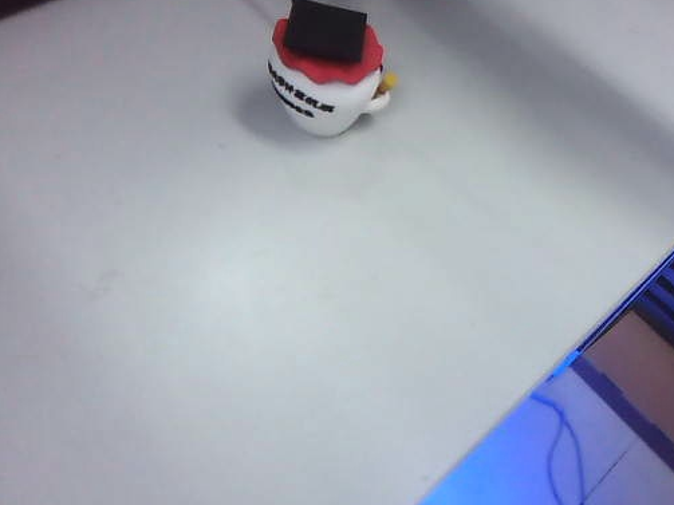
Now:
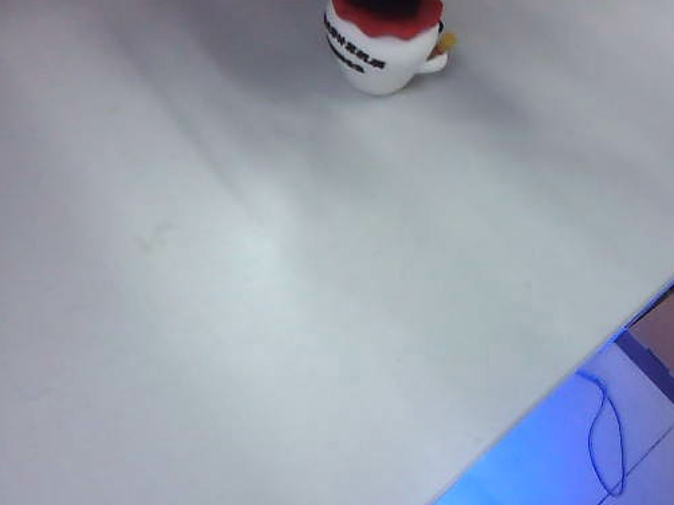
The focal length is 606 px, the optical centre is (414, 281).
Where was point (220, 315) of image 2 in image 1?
[167, 360]
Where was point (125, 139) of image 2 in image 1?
[70, 184]
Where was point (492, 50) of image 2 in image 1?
[437, 93]
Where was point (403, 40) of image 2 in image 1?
[350, 85]
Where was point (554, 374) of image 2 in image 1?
[500, 408]
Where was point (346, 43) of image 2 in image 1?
[294, 91]
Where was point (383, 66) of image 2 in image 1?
[332, 110]
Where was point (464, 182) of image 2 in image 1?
[411, 222]
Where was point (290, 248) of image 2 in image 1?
[238, 290]
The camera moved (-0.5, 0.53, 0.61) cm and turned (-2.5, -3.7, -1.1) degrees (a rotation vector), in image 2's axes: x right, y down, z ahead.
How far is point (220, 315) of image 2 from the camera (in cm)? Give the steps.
Match in image 1: (167, 360)
Lens distortion: small
Corrected for the turn = (167, 360) rotated by (2.5, 3.7, 1.1) degrees = (211, 327)
Shift in y = 327 - 315 = 12 px
Pixels from centre = 327 - 281 = 46 px
Depth = (focal length · move down - pixels from centre · move ahead) / shift = (606 · 0.53 - 46 · 0.61) / 12 = (321.18 - 28.06) / 12 = 293.12 / 12 = 24.4 cm
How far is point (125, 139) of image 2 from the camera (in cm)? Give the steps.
Match in image 1: (70, 184)
Lens distortion: small
Corrected for the turn = (70, 184) rotated by (2.5, 3.7, 1.1) degrees = (120, 154)
Shift in y = 154 - 139 = 15 px
Pixels from centre = 154 - 281 = -127 px
Depth = (focal length · move down - pixels from centre · move ahead) / shift = (606 · 0.53 - (-127) · 0.61) / 15 = (321.18 - (-77.47)) / 15 = 398.65 / 15 = 26.6 cm
